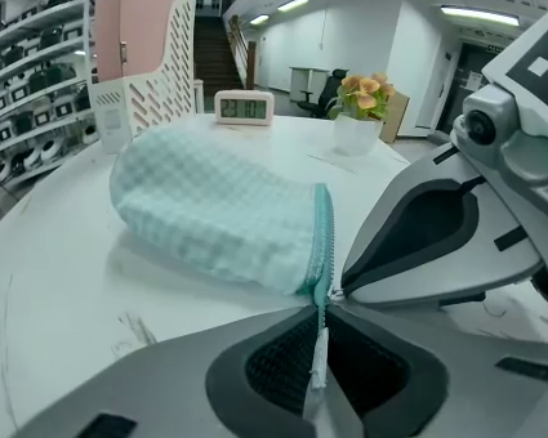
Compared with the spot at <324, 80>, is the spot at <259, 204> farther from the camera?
no
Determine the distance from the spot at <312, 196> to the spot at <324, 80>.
3.888 metres
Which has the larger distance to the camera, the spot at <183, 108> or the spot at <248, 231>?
the spot at <183, 108>
